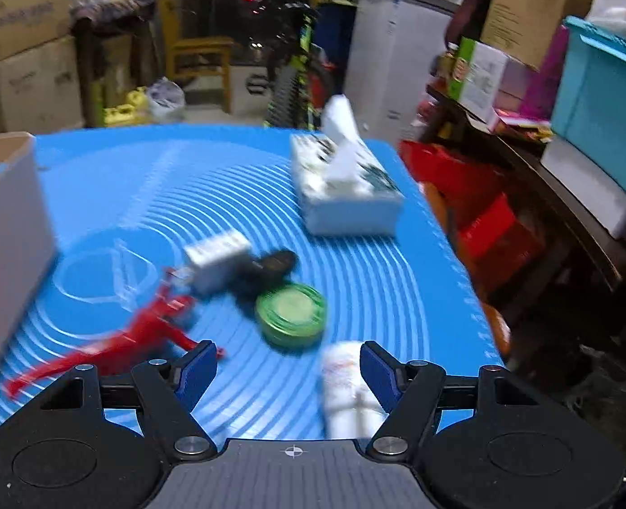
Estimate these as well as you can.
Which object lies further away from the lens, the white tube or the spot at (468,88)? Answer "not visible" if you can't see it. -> the spot at (468,88)
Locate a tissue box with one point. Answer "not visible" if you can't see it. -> (345,194)
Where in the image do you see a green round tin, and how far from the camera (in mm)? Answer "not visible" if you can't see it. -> (291,315), 229 mm
